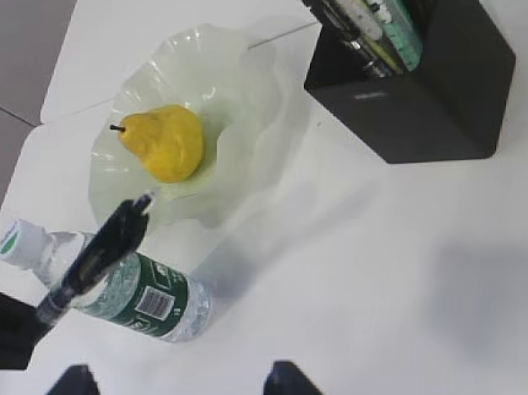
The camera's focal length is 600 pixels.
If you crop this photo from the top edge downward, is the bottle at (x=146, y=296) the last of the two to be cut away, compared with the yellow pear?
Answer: Yes.
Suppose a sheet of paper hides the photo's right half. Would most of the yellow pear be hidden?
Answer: No.
